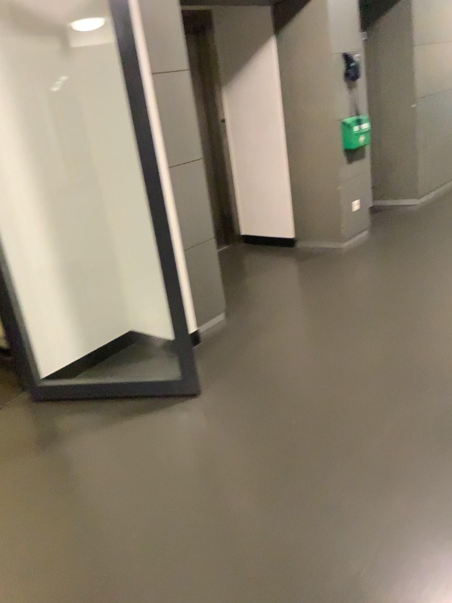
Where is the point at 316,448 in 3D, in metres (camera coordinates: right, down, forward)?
(0.38, 0.61, 2.32)

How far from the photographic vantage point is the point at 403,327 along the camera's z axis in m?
3.21

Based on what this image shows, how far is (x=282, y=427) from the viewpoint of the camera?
2.49m

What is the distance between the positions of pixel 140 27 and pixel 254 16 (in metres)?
2.50

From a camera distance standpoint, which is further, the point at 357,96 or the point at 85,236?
the point at 357,96

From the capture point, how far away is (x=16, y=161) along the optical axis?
2855 mm

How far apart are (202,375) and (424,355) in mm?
1178

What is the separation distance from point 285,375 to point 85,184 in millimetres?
1590

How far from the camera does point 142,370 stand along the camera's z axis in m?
3.23

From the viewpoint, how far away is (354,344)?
3112 mm

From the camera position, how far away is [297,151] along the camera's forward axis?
4.87 meters

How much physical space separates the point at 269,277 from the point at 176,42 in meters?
1.94

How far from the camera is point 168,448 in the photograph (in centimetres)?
247

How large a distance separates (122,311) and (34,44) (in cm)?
158

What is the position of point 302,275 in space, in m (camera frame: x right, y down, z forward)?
(0.61, -0.21, 4.36)

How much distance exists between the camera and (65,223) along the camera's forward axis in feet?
10.4

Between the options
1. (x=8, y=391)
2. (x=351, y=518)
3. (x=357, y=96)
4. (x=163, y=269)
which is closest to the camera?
(x=351, y=518)

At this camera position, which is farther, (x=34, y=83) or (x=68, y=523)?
(x=34, y=83)

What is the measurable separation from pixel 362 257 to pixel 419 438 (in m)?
2.46

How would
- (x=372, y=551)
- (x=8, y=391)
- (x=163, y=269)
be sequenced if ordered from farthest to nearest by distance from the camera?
(x=8, y=391) → (x=163, y=269) → (x=372, y=551)

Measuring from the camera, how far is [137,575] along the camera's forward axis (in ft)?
5.99

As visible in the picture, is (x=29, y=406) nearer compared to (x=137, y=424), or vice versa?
(x=137, y=424)

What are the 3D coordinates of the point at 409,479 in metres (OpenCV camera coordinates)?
(0.68, 0.66, 2.06)
